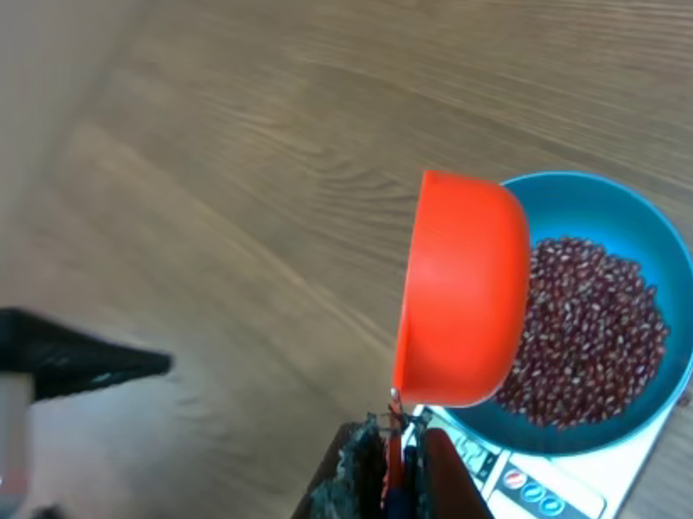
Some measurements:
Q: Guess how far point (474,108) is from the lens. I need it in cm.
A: 49.0 centimetres.
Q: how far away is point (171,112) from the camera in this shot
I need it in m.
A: 0.749 metres.
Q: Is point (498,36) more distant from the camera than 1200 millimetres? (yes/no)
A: No.
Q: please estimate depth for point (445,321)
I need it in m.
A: 0.120 metres.
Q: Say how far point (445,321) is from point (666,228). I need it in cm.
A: 21.8 centimetres.
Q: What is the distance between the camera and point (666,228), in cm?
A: 27.5 centimetres.
